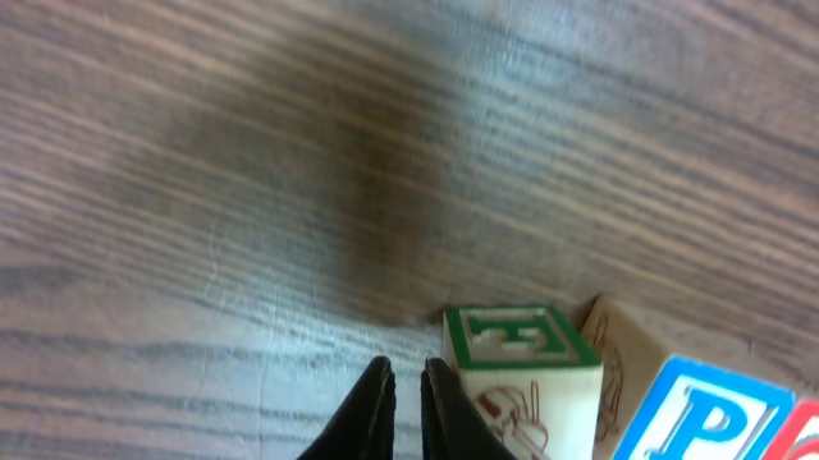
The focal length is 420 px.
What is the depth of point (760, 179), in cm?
10.2
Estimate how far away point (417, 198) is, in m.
0.103
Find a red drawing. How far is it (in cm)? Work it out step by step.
Pixel: (616, 381)
Opposite edges: (601, 316), (611, 432)
Apparent span = √((611 − 601)² + (432 − 316)²) = 116 px
True span ≈ 2.7 cm
Distance = focal length × true span ÷ apparent span = 420 × 2.7 ÷ 116 = 9.8 cm
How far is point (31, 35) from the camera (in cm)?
9.3
